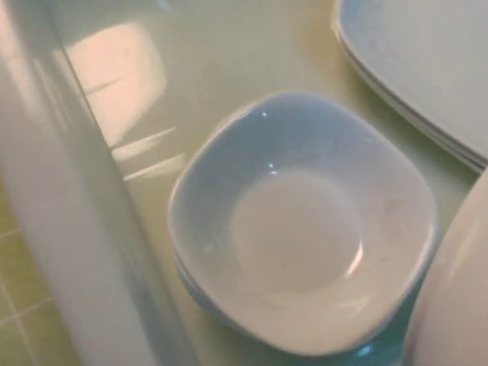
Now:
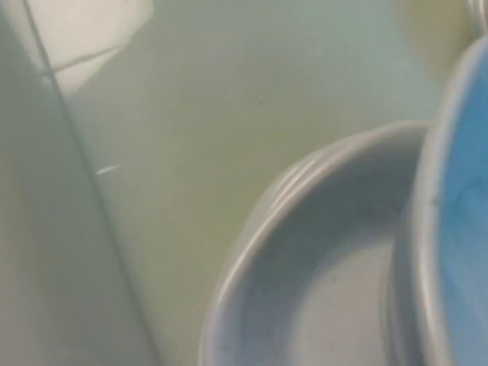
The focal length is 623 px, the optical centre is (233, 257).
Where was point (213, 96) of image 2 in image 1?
[193, 97]
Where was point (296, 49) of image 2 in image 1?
[243, 66]
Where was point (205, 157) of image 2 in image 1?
[189, 133]
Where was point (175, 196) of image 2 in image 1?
[171, 157]
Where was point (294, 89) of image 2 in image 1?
[243, 90]
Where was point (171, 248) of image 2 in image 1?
[170, 188]
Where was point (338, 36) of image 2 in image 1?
[269, 56]
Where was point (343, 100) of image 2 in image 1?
[274, 94]
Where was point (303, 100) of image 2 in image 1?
[249, 96]
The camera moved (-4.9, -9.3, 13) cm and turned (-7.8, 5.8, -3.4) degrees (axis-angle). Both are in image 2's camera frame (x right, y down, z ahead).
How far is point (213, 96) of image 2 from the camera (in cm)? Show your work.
Match in image 1: (193, 97)
Lens distortion: small
Corrected for the turn = (193, 97) rotated by (7.8, -5.8, 3.4) degrees = (138, -4)
Shift in y = -4 - 96 = -100 px
Pixels from centre = -4 - 257 = -261 px
Depth = (focal length * move down - pixels from centre * move ahead) / shift = (623 * (-9.3) - (-261) * 13) / (-100) = (-5793.9 - (-3393)) / (-100) = -2400.9 / (-100) = 24.0 cm
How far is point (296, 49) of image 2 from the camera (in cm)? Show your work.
Match in image 1: (243, 66)
Lens distortion: small
Corrected for the turn = (243, 66) rotated by (7.8, -5.8, 3.4) degrees = (193, -33)
Shift in x = 193 - 296 = -103 px
Pixels from centre = 193 - 233 = -40 px
Depth = (focal length * move right - pixels from centre * move ahead) / shift = (623 * (-4.9) - (-40) * 13) / (-103) = (-3052.7 - (-520)) / (-103) = -2532.7 / (-103) = 24.6 cm
